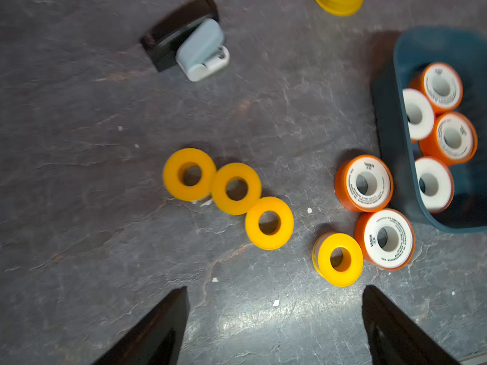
- Assuming x increases rightward, does the labelled roll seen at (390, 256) have a smaller x-coordinate than the image's centre pixel?
A) yes B) no
- B
- If the photo were flipped vertically, which side would the labelled roll be on, left or right?
A) right B) left
- A
